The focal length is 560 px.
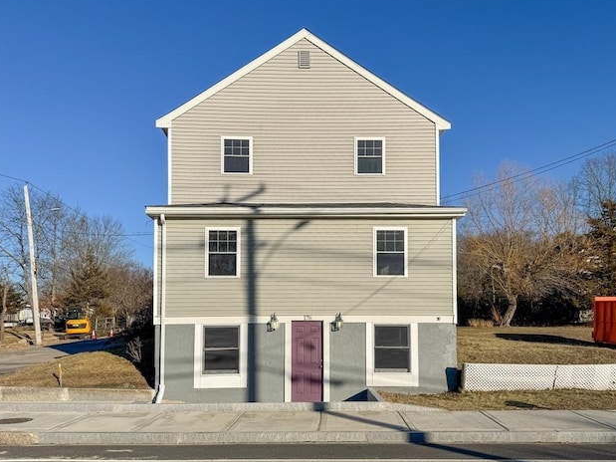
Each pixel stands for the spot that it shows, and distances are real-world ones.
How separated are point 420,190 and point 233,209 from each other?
18.8ft

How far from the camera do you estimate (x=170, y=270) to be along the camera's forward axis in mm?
16258

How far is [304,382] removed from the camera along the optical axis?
1596 cm

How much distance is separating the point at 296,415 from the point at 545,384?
722cm

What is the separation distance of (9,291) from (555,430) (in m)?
42.8

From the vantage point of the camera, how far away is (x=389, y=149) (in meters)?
17.2

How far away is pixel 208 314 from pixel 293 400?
3466 mm

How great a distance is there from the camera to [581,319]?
39.6 meters

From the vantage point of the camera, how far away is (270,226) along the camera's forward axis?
16414mm

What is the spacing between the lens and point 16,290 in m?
51.1

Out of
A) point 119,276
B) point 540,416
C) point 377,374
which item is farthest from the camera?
point 119,276

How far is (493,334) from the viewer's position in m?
27.2

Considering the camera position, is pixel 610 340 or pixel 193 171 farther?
pixel 610 340

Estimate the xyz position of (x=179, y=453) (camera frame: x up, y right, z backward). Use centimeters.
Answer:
(-369, -213, -923)

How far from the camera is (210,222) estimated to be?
53.8 feet

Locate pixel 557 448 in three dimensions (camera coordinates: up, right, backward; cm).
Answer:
(-361, 414, -919)

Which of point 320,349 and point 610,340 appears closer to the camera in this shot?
point 320,349

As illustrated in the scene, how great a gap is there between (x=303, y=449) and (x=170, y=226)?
8923 mm

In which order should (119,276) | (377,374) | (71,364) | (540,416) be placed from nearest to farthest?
1. (540,416)
2. (377,374)
3. (71,364)
4. (119,276)

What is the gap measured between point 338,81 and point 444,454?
12.1 m

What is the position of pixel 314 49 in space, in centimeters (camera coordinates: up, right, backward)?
(576, 22, -1765)

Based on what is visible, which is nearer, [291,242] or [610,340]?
[291,242]

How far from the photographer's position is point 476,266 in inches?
1453
